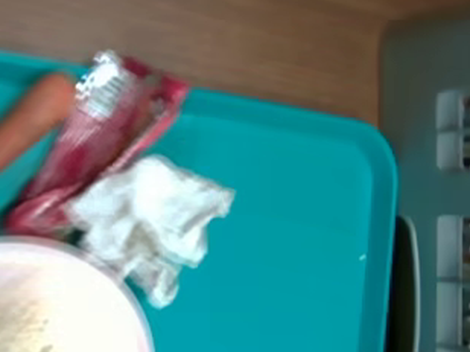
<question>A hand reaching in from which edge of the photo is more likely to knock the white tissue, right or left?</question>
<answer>left</answer>
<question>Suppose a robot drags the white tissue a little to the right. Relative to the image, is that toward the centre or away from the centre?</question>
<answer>toward the centre</answer>
